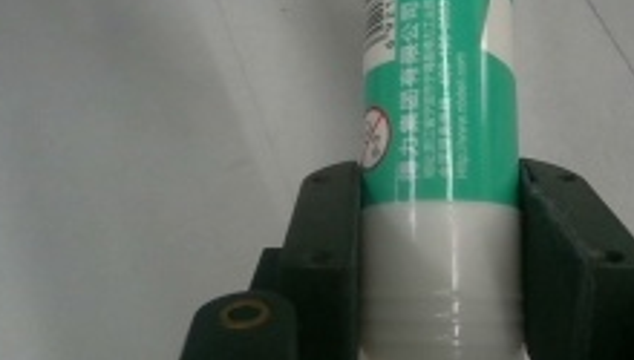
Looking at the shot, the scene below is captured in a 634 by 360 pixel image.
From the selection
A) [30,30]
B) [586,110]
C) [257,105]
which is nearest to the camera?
[586,110]

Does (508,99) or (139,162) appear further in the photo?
(139,162)

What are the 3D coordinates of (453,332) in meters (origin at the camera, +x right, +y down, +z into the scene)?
(0.016, 0.018, 0.073)

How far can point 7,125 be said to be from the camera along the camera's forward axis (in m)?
0.184

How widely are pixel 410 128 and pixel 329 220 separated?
15 millimetres

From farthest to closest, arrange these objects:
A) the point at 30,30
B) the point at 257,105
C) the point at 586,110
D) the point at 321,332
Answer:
the point at 30,30 > the point at 257,105 > the point at 586,110 > the point at 321,332

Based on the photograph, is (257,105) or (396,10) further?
(257,105)

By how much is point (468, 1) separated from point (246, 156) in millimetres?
95

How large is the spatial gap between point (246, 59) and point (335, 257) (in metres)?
0.115

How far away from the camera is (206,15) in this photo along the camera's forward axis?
18.2cm

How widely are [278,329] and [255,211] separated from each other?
0.097 metres

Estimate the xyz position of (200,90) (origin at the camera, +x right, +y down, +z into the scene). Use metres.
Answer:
(-0.031, -0.024, 0.175)

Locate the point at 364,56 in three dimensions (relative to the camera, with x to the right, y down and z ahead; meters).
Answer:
(0.007, -0.017, 0.088)

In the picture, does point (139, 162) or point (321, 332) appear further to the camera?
point (139, 162)

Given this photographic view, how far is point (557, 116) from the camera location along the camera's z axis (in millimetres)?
151

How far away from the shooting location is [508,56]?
0.082 meters

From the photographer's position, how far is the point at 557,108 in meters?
0.151

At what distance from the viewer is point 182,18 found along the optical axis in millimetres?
183

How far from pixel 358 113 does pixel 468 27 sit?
0.274 ft

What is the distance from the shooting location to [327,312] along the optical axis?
6.9 centimetres

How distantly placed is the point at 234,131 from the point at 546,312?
111mm

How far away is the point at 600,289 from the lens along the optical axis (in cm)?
6.4

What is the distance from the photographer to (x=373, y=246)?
7.9 cm
